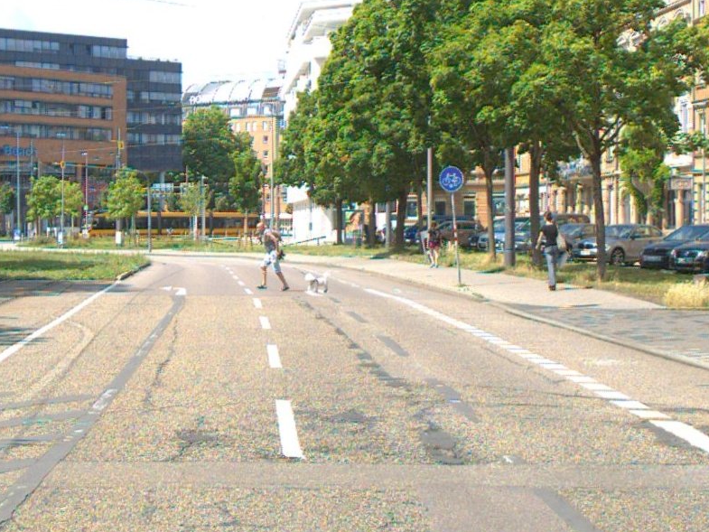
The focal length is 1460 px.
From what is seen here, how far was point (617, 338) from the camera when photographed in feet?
74.1

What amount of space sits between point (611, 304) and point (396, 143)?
33980 mm

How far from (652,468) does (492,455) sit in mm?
1129

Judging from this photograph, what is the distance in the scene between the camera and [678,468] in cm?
1016

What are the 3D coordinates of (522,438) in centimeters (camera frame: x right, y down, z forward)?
(128, 126, 1145)

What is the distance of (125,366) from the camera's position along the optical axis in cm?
1638

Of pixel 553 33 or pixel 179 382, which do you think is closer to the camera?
pixel 179 382

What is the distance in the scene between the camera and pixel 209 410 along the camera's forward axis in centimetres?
1257

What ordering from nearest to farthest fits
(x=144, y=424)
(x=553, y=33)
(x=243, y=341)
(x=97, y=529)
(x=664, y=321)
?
(x=97, y=529)
(x=144, y=424)
(x=243, y=341)
(x=664, y=321)
(x=553, y=33)

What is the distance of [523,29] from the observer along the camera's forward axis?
3786 cm

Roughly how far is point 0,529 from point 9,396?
239 inches

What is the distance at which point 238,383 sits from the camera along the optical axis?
1475 cm

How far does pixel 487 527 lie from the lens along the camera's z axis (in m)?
8.00

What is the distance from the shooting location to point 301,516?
26.4ft

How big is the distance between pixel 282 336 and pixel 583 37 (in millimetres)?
18030

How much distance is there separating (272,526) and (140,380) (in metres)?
7.27

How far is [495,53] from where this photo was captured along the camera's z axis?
35902 mm

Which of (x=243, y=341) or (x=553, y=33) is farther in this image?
(x=553, y=33)

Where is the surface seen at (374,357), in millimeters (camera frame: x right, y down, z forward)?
(231, 1066, 17983)

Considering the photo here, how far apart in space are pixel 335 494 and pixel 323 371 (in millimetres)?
7122

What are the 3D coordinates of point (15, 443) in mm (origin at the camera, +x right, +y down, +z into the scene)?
(-2460, 1232, 10458)

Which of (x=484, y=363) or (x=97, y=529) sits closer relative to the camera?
(x=97, y=529)

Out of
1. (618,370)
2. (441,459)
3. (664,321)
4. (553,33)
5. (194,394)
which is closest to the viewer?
(441,459)
